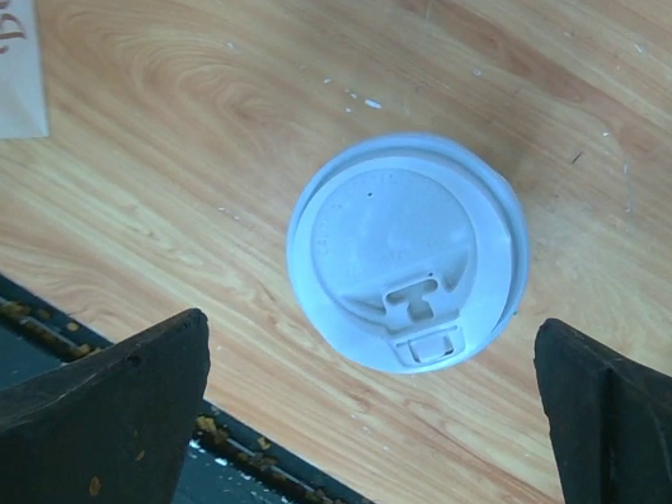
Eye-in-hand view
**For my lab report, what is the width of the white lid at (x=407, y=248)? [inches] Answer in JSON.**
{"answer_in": 3.3}

